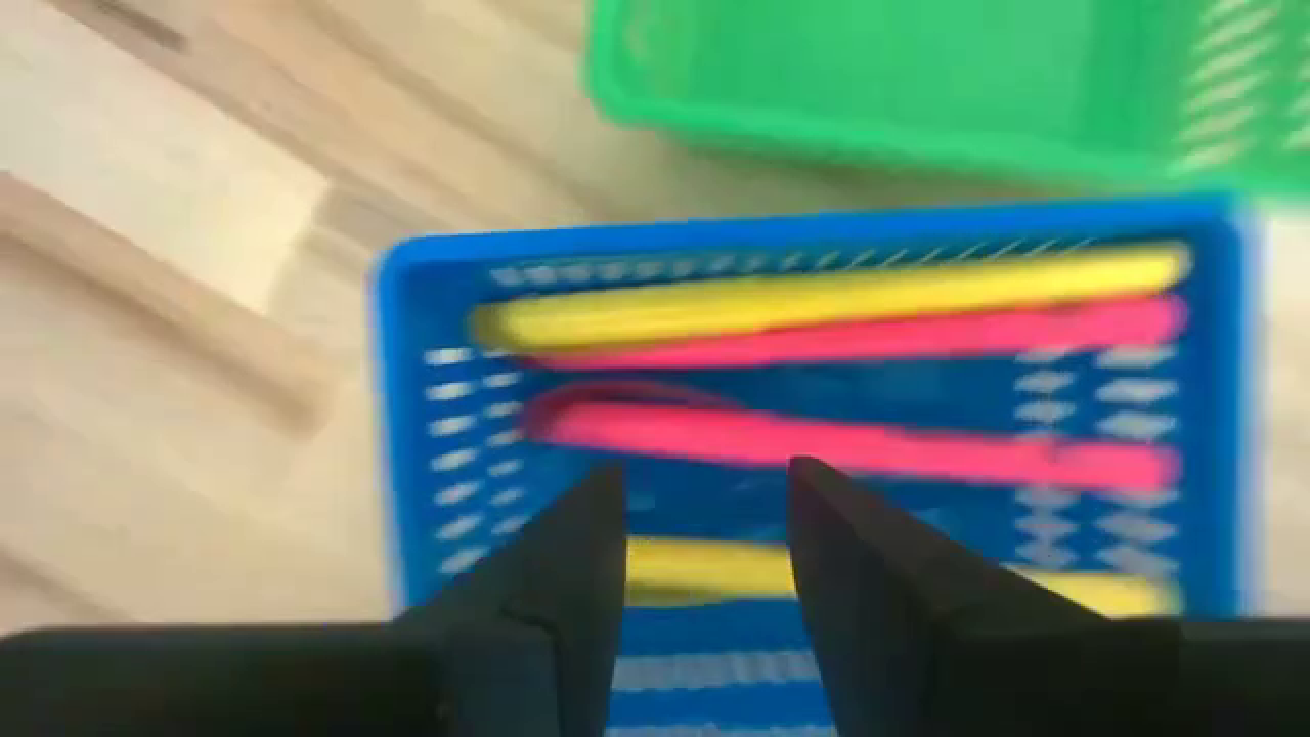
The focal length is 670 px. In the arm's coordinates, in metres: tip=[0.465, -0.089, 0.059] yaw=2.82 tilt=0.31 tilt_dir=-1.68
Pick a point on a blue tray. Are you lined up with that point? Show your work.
Blue tray: at (410, 369)
Going straight down, the gripper lands at: (713, 443)
Error right in the image ≈ -0.056 m
Error up in the image ≈ 0.018 m
Image right, in the arm's axes = (cos(yaw), sin(yaw)) = (cos(2.82), sin(2.82)) = (-0.949, 0.316)
Image up, in the arm's axes = (-sin(yaw), cos(yaw)) = (-0.316, -0.949)
Move = error right × image right + error up × image up = -0.056 × (-0.949, 0.316) + 0.018 × (-0.316, -0.949) = (0.047, -0.035) m
Goal = tip + move = (0.465, -0.089) + (0.047, -0.035) = (0.512, -0.124) m
Distance to move = √(0.047² + (-0.035)²) = 0.059 m
Lined up (within 0.02 m)? 0.059 ≥ 0.02, so no
